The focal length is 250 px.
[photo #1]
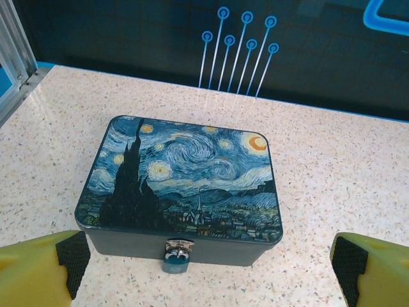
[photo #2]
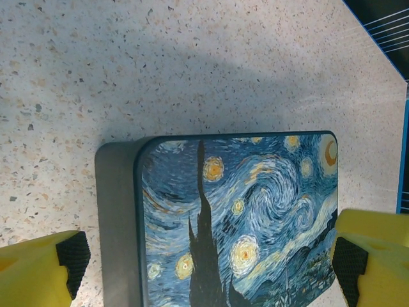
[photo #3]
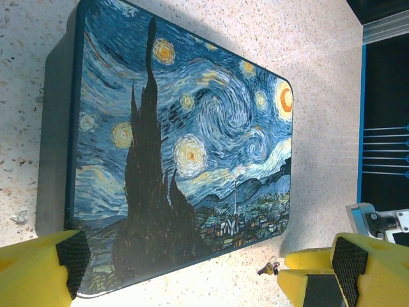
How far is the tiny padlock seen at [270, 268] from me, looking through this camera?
327 mm
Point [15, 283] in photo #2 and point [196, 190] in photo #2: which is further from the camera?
Point [196, 190] in photo #2
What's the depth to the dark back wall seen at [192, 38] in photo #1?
408 mm
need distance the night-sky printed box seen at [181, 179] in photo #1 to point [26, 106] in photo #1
290 mm
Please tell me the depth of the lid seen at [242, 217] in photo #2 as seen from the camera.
138 mm
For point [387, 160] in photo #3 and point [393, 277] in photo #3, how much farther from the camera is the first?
543 mm
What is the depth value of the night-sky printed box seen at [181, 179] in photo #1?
231 mm
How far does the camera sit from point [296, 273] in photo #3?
250 mm
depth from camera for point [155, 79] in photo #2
185 mm
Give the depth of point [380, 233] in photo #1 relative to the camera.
311 mm
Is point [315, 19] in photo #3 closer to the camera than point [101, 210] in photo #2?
No
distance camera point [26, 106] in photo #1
363 mm
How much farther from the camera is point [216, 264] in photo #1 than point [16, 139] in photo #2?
124 mm
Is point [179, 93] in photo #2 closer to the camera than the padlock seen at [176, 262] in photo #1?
Yes
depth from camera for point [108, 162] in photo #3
106 mm
